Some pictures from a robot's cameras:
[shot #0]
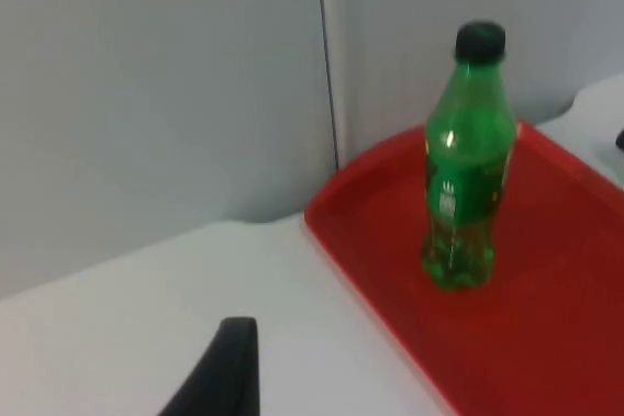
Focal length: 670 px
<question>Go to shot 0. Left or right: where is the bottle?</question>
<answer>Right</answer>
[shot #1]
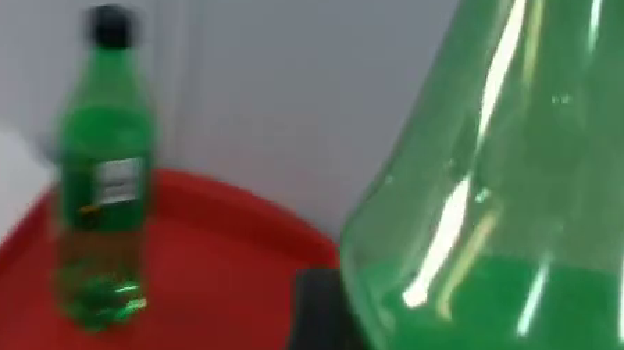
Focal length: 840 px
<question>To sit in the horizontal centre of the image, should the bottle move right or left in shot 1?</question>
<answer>Right</answer>
